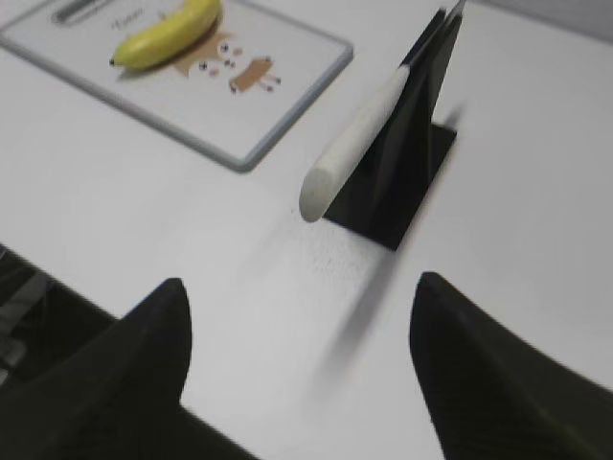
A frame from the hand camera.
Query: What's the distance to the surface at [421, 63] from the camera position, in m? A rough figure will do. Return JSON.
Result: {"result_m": 0.35}
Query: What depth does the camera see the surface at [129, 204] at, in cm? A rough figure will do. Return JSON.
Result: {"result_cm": 42}
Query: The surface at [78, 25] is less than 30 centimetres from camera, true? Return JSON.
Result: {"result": false}
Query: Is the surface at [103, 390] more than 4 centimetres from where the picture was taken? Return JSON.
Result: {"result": true}
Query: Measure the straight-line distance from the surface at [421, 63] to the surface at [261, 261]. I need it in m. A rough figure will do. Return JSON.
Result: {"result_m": 0.20}
